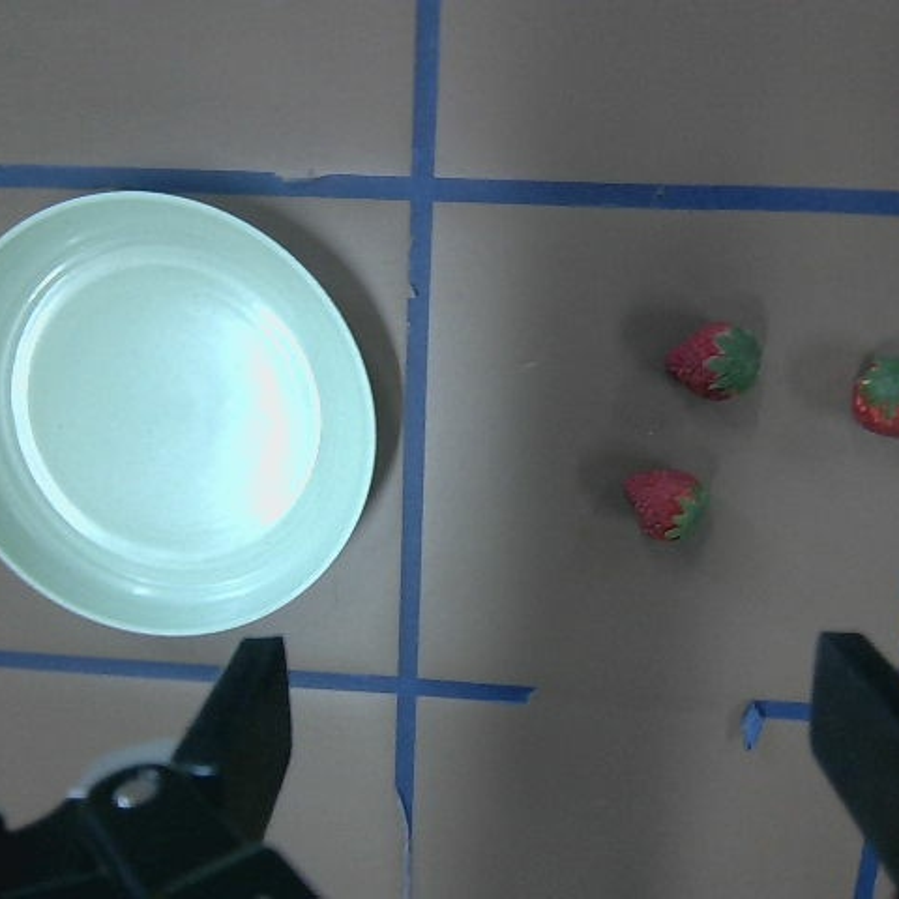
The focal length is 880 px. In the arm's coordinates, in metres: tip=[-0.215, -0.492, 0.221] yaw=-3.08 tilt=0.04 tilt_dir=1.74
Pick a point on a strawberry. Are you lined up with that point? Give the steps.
Strawberry: pixel (667, 497)
Where the gripper would land: (519, 404)
Offset right in the image ≈ 0.061 m
Offset up in the image ≈ -0.035 m
Image right, in the arm's axes = (cos(yaw), sin(yaw)) = (cos(-3.08), sin(-3.08)) = (-0.998, -0.062)
Image up, in the arm's axes = (-sin(yaw), cos(yaw)) = (0.062, -0.998)
Move = offset right × image right + offset up × image up = 0.061 × (-0.998, -0.062) + (-0.035) × (0.062, -0.998) = (-0.063, 0.031) m
New position = tip + move = (-0.215, -0.492) + (-0.063, 0.031) = (-0.278, -0.461) m
Length of the move = √((-0.063)² + 0.031²) = 0.070 m
Lined up (within 0.02 m)? 0.070 ≥ 0.02, so no
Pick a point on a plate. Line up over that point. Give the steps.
Plate: pixel (156, 411)
Where the gripper would land: (519, 404)
Offset right in the image ≈ -0.164 m
Offset up in the image ≈ -0.001 m
Image right, in the arm's axes = (cos(yaw), sin(yaw)) = (cos(-3.08), sin(-3.08)) = (-0.998, -0.062)
Image up, in the arm's axes = (-sin(yaw), cos(yaw)) = (0.062, -0.998)
Move = offset right × image right + offset up × image up = -0.164 × (-0.998, -0.062) + (-0.001) × (0.062, -0.998) = (0.164, 0.011) m
New position = tip + move = (-0.215, -0.492) + (0.164, 0.011) = (-0.051, -0.481) m
Length of the move = √(0.164² + 0.011²) = 0.164 m
Lined up before moving (within 0.02 m)? 0.164 ≥ 0.02, so no
